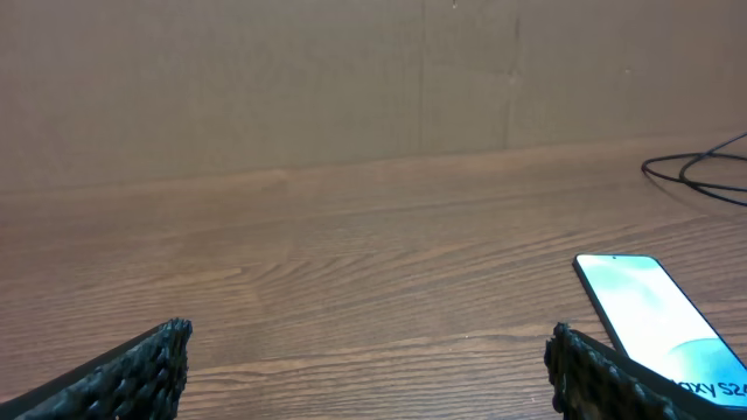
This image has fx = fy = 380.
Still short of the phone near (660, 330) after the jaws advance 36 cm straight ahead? Nope
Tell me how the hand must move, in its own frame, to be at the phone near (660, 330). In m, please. Right by 0.221 m; down by 0.139 m; forward by 0.150 m
